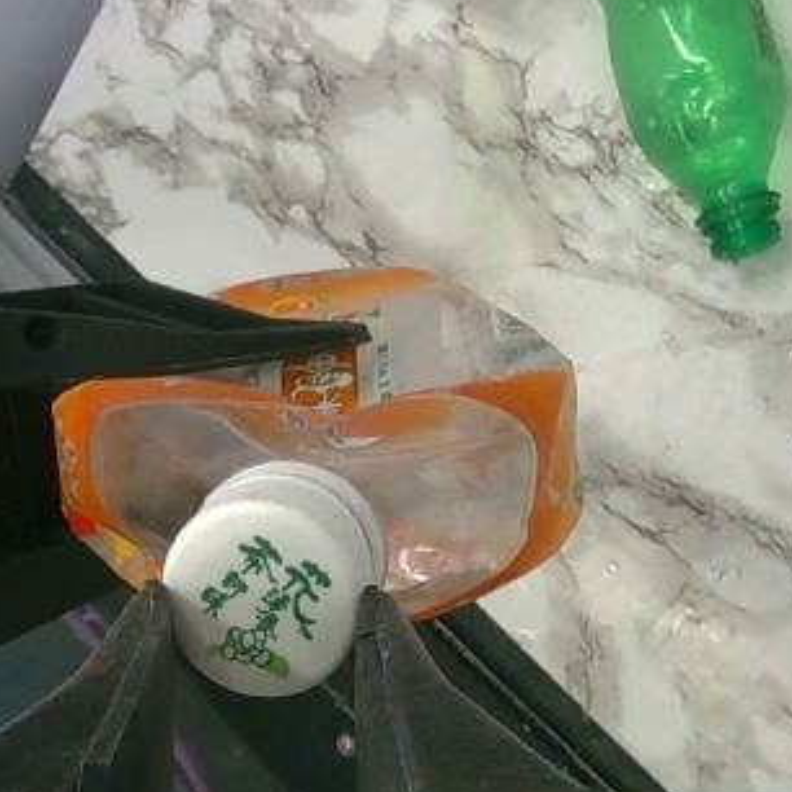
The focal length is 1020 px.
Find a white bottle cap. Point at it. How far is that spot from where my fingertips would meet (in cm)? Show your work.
Where the fingertips would meet: pixel (278, 617), depth ≈ 14.9 cm
White bottle cap: pixel (267, 573), depth ≈ 14.3 cm
Forward = object depth − fingertip depth = 14.3 − 14.9 = -0.6 cm
Right of the fingertips ≈ -0.1 cm
Down from the fingertips ≈ -0.7 cm
Straight-line distance = √(forward² + right² + down²) = √((-0.6)² + (-0.1)² + (-0.7)²) = 0.9 cm
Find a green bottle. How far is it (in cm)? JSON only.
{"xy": [692, 47], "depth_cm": 38.3}
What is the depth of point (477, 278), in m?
0.492
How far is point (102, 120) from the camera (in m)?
0.650
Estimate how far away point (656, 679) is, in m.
0.436
